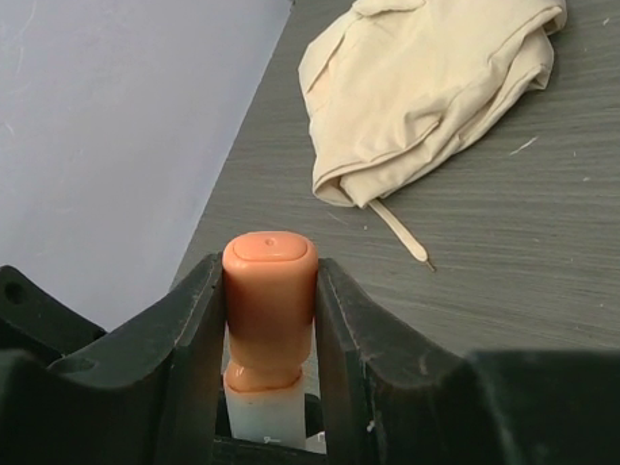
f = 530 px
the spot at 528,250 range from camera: 40.6 centimeters
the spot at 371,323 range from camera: 9.6 centimeters
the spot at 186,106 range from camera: 77.1 centimeters
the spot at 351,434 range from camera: 7.1 centimeters
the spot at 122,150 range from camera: 71.1 centimeters
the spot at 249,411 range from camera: 15.9 centimeters
